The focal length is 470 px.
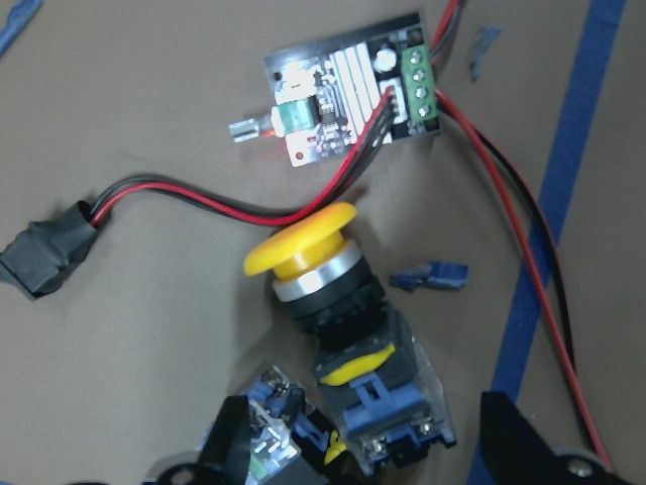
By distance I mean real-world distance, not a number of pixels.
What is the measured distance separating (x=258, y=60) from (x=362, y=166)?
4.9cm

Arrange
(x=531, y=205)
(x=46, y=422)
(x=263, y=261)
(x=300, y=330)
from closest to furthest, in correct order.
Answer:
(x=263, y=261) → (x=531, y=205) → (x=300, y=330) → (x=46, y=422)

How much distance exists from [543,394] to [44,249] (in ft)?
0.597

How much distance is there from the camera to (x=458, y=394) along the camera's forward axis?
17.0cm

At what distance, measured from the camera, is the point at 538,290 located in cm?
15.6

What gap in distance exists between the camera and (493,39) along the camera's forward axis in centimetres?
14.4

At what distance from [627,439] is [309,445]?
0.114 metres

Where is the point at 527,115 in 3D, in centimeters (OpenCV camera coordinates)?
(6.3, -4.0, 14.8)

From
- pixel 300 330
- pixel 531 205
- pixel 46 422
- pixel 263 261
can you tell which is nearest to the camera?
pixel 263 261

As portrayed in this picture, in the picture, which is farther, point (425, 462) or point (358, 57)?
point (425, 462)

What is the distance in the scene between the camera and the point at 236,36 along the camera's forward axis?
0.152 meters

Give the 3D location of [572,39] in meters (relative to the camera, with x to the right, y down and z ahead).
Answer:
(0.075, -0.062, 0.142)

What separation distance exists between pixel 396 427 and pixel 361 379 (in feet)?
0.063

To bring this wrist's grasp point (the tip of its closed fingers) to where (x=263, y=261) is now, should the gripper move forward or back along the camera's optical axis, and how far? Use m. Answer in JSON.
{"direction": "back", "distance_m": 0.029}

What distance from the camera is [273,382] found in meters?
0.170

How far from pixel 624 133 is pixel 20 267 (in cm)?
20.4

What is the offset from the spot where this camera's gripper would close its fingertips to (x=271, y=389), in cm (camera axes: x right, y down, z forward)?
(-3.2, -0.7, 0.3)

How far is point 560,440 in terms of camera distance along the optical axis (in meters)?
0.170

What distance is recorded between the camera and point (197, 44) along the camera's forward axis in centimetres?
15.4

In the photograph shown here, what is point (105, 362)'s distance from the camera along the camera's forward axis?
18.3 centimetres

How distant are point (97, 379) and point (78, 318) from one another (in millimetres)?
26

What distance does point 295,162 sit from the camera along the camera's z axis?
15.6 cm

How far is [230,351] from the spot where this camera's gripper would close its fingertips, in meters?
0.054

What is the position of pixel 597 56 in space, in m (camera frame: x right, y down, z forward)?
(0.082, -0.057, 0.142)

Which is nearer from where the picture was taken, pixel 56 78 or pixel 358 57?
pixel 358 57

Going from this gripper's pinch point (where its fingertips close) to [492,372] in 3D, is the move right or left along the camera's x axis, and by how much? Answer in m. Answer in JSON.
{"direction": "right", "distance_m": 0.047}

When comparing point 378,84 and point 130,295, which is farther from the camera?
point 130,295
